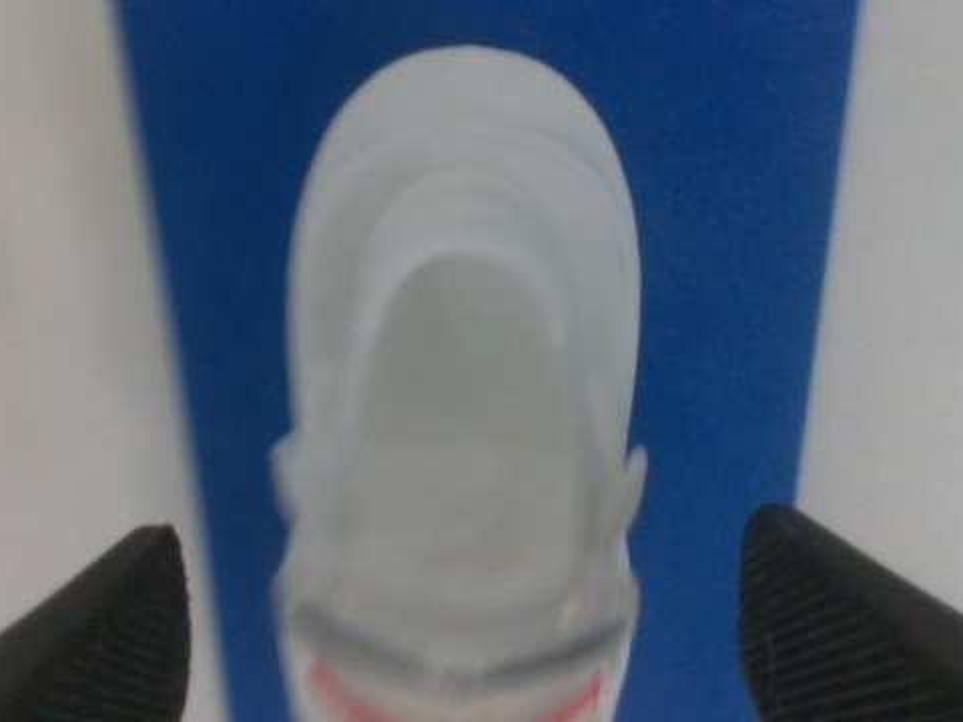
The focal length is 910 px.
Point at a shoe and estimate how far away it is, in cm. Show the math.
Pixel: (460, 362)
Opposite edges: (289, 384), (632, 384)
Apparent size = 632 - 289 = 343 px
Physical size: about 6.4 cm
Depth = focal length * physical size / apparent size = 910 * 6.4 / 343 = 17.0 cm
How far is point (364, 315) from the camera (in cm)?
16.3
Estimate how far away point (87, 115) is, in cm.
15.6
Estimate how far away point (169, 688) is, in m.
0.113
